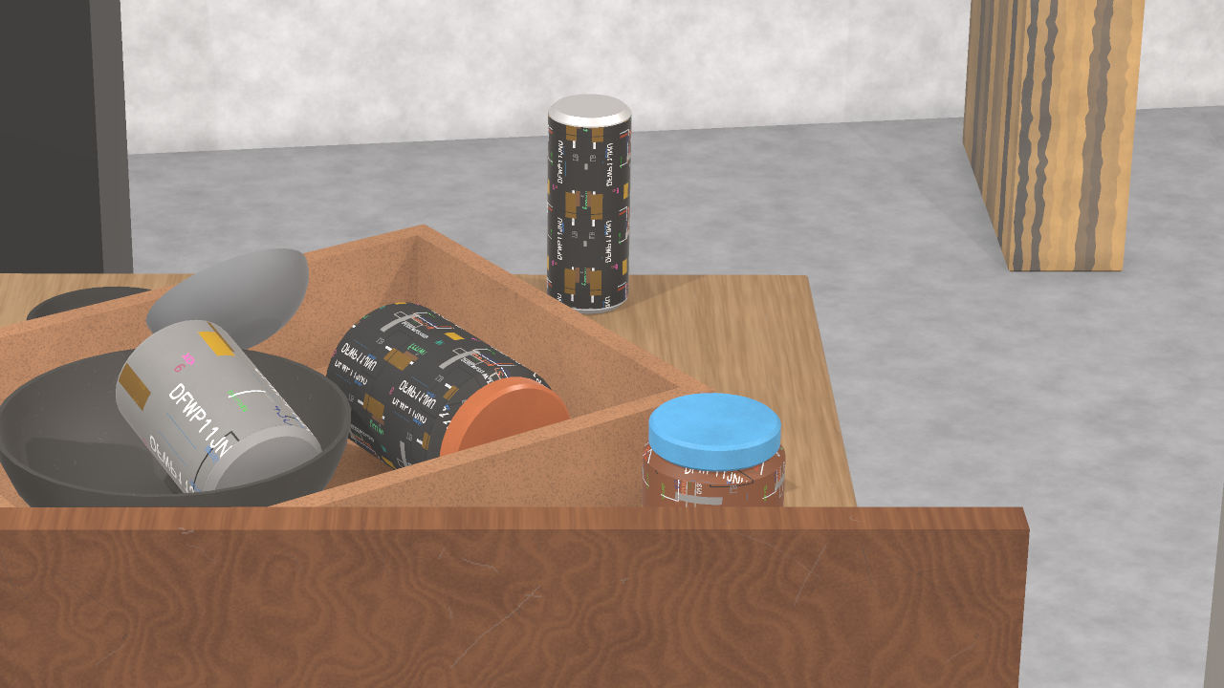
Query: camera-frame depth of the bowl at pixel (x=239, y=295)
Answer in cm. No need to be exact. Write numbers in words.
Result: One hundred eighty-seven centimetres
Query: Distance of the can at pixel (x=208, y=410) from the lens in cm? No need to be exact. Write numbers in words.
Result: One hundred seventy-seven centimetres
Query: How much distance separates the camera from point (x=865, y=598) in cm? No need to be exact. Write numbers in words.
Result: One hundred thirty-three centimetres
